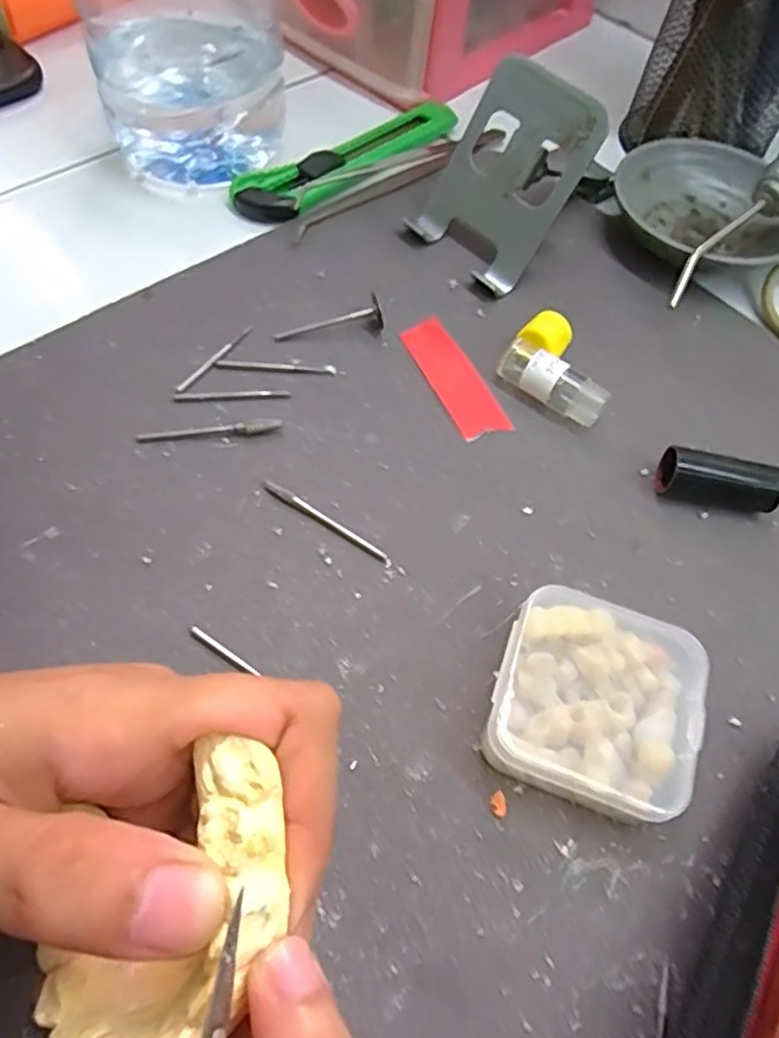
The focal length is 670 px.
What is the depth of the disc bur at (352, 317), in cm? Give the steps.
Edges: (276, 342), (378, 298)
True span: about 4.5 cm
Span in the image = sqrt((378 - 276)^2 + (342 - 298)^2) = 111 px
Distance = focal length * true span / span in the image = 670 * 4.5 / 111 = 27.2 cm
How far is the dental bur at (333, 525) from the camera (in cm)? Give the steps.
Edges: (262, 483), (389, 560)
True span: about 5.1 cm
Span in the image = sqrt((389 - 262)^2 + (560 - 483)^2) = 149 px
Distance = focal length * true span / span in the image = 670 * 5.1 / 149 = 22.9 cm
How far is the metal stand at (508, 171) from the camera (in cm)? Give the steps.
Edges: (586, 92), (475, 279)
True span: about 9.3 cm
Span in the image = sqrt((586 - 475)^2 + (279 - 92)^2) = 217 px
Distance = focal length * true span / span in the image = 670 * 9.3 / 217 = 28.7 cm
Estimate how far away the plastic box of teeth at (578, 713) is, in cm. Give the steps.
Edges: (496, 674), (701, 748)
True span: about 6.4 cm
Span in the image = sqrt((701 - 496)^2 + (748 - 674)^2) = 218 px
Distance = focal length * true span / span in the image = 670 * 6.4 / 218 = 19.7 cm
